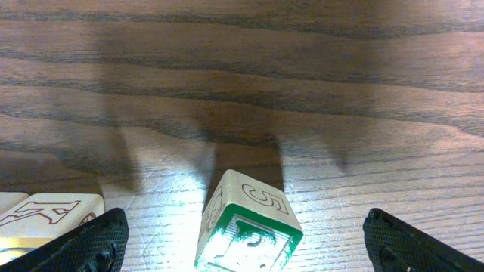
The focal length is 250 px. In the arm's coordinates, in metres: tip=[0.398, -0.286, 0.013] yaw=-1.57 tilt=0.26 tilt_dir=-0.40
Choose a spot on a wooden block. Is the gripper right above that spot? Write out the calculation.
Wooden block: pixel (251, 230)
Spot straight below the gripper: (241, 222)
Error right in the picture ≈ 0.002 m
Error up in the picture ≈ 0.005 m, after correcting for the viewing angle (in raw pixels, the point is below the landing spot)
Picture right, in the arm's axes = (cos(yaw), sin(yaw)) = (cos(-1.57), sin(-1.57)) = (0.001, -1.000)
Picture up, in the arm's axes = (-sin(yaw), cos(yaw)) = (1.000, 0.001)
Move = error right × picture right + error up × picture up = 0.002 × (0.001, -1.000) + 0.005 × (1.000, 0.001) = (0.005, -0.002) m
New position = tip + move = (0.398, -0.286) + (0.005, -0.002) = (0.403, -0.288) m
Distance to move = √(0.005² + (-0.002)²) = 0.005 m
Lined up (within 0.02 m)? 0.005 < 0.02, so yes
